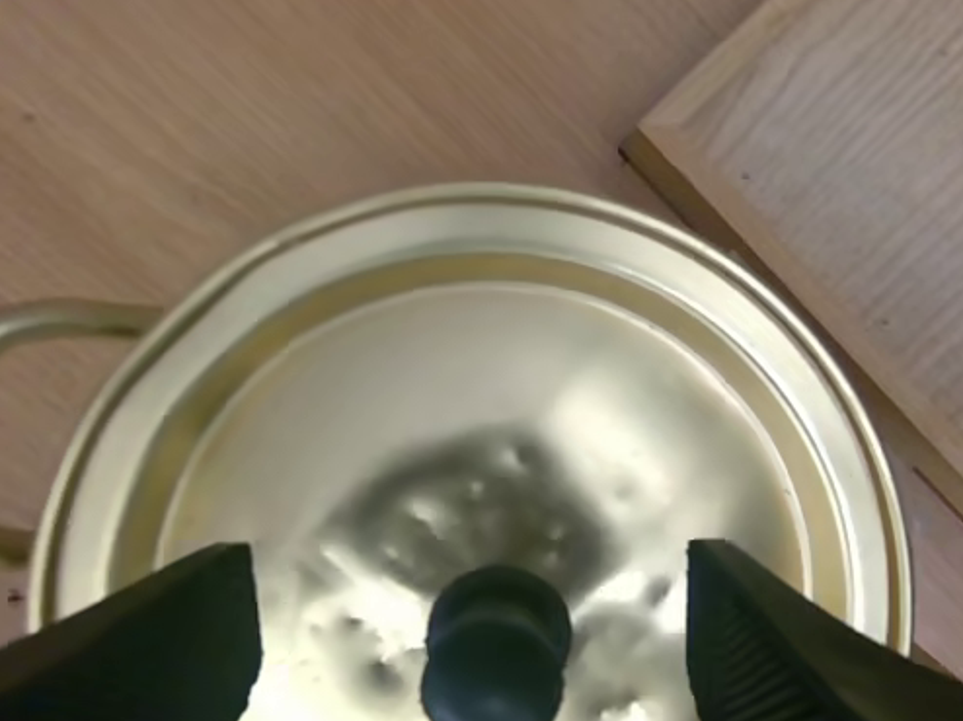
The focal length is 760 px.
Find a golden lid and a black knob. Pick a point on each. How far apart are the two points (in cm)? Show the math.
Golden lid: pixel (501, 386), depth ≈ 14.9 cm
Black knob: pixel (496, 657), depth ≈ 11.3 cm
Difference across the image ≈ 4.0 cm
Depth difference = 14.9 − 11.3 = 3.6 cm
Straight-line distance = √(difference across the image² + depth difference²) = √(4.0² + 3.6²) = 5.4 cm
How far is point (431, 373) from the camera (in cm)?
14.8
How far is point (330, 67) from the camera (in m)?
0.213
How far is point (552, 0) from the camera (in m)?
0.217
